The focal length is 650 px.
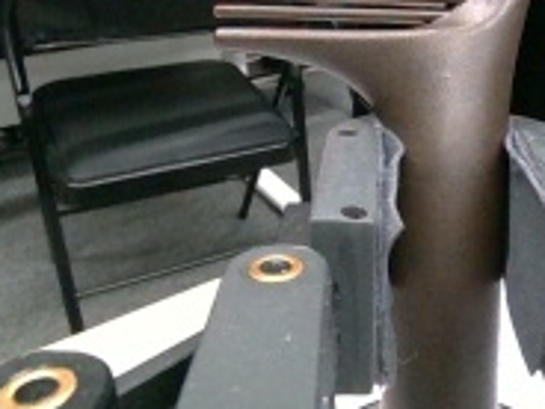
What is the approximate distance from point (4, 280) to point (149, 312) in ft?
3.819

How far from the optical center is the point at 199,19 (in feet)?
3.277

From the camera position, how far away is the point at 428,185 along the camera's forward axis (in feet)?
0.319

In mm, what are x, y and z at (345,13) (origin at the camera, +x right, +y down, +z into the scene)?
(11, -30, 98)

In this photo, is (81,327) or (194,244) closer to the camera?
(81,327)

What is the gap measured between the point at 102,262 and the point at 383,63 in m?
1.460

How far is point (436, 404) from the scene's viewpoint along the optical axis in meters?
0.105

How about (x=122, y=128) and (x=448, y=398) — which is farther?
(x=122, y=128)

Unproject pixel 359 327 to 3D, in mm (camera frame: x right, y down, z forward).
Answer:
(11, 16, 83)

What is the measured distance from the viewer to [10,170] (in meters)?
1.890

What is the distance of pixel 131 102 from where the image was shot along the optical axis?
1187mm

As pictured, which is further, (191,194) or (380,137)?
(191,194)

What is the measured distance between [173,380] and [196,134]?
1028 millimetres

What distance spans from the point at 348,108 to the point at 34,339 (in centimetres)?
119.8

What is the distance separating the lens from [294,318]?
6.7 cm

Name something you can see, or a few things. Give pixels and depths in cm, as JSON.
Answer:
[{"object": "black chair", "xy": [143, 120], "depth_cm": 113.0}, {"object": "brown comb", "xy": [445, 40], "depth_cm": 9.2}]

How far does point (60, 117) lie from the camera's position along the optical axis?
3.738 feet

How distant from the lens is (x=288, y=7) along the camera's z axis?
0.330 feet
